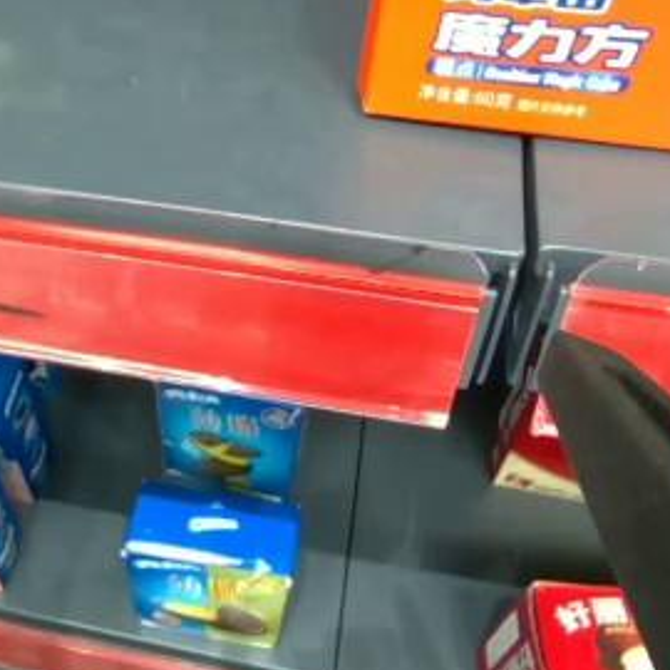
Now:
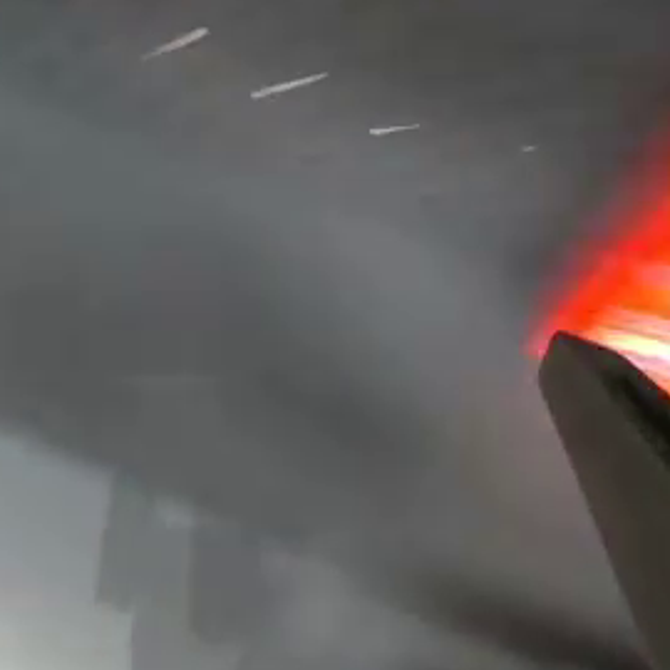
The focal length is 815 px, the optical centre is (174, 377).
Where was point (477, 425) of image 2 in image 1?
out of view
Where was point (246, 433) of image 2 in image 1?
out of view
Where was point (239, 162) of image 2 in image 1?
out of view
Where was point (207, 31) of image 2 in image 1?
out of view
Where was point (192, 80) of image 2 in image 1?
out of view
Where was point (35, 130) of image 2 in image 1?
out of view
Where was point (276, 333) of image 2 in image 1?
out of view
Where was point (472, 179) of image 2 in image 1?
out of view
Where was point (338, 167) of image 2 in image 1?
out of view
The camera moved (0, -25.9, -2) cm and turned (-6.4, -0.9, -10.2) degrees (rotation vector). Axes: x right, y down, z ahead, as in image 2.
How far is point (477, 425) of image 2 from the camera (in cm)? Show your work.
Match in image 1: out of view, so can't triangulate
Estimated depth ~ 31.4 cm
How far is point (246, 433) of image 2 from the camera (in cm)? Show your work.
Match in image 1: out of view, so can't triangulate
Estimated depth ~ 31.6 cm
